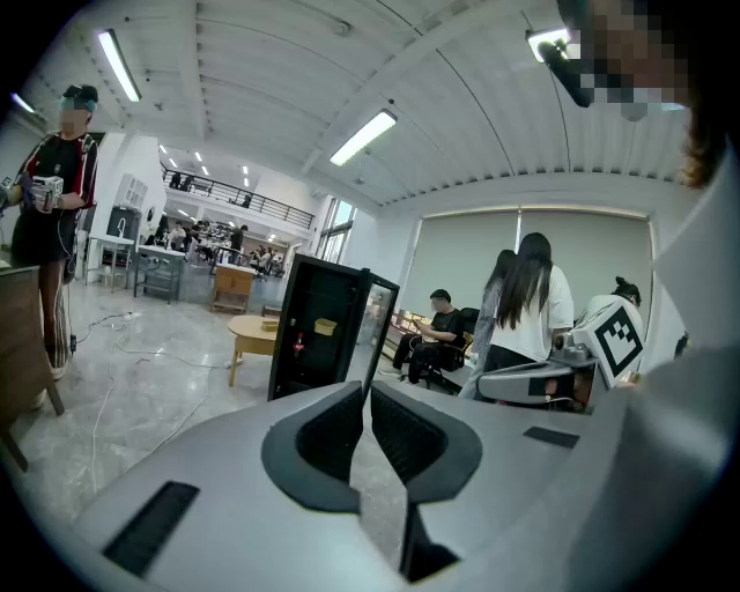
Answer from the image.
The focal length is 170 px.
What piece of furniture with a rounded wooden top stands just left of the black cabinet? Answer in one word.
Table

Depth estimate for the red bottle at [300, 343], please. Measure in m. Format: JSON
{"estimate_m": 0.93}

So how far away from us is the surface at [422, 378] in this picture? Measure in m. Format: JSON
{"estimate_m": 1.86}

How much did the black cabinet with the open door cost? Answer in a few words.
Can't tell from the photo.

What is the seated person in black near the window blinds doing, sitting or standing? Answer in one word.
Sitting

Estimate how far from the lens the surface at [437, 420] is. Measure in m. Format: JSON
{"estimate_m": 0.06}

Depth reading at the small yellow container at [324, 326]? Measure in m. Format: JSON
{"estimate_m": 0.89}

